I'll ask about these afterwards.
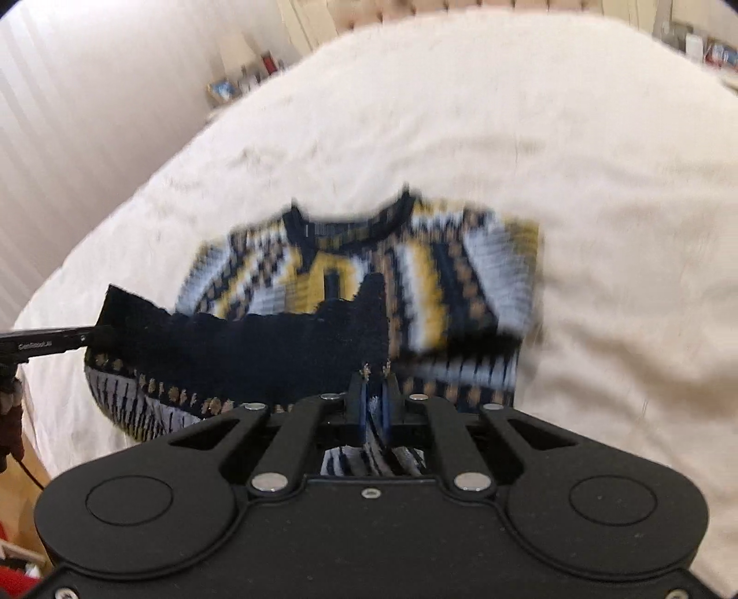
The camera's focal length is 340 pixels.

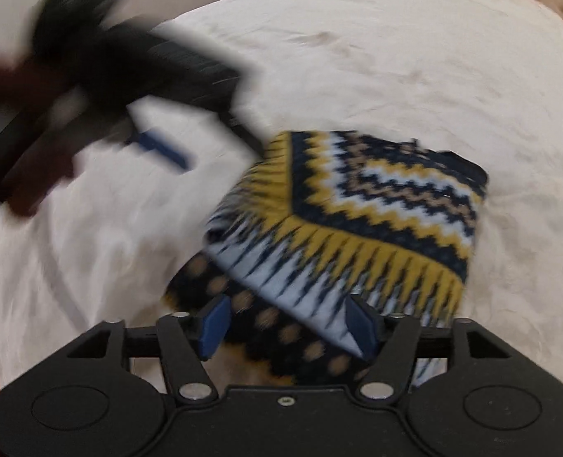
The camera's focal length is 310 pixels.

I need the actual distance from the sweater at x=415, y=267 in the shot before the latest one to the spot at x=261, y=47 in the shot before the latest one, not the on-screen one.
1.763 m.
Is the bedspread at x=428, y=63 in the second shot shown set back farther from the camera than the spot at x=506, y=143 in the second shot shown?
Yep.
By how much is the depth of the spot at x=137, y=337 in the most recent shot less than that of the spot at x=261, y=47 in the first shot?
1.244 m.
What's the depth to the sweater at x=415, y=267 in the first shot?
0.299 m.
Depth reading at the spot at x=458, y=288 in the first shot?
0.264 m.
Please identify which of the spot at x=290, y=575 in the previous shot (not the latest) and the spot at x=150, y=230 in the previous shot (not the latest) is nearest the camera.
The spot at x=290, y=575 in the previous shot (not the latest).
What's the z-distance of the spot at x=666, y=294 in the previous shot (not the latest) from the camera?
0.210 m.
